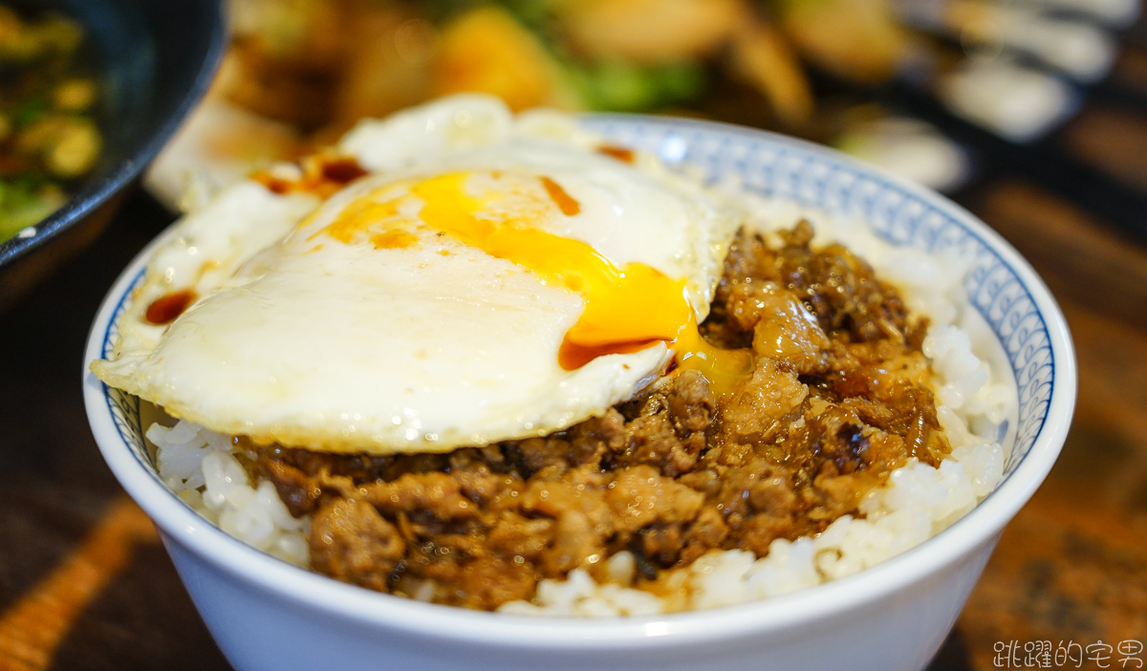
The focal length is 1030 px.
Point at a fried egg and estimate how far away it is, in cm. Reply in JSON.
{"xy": [431, 292], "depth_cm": 12.4}
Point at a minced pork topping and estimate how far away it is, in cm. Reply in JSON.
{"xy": [653, 452], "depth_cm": 11.7}
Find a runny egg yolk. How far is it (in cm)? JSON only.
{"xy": [556, 262], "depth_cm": 12.7}
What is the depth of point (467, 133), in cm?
17.4
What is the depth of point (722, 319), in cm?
13.5
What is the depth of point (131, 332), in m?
0.132
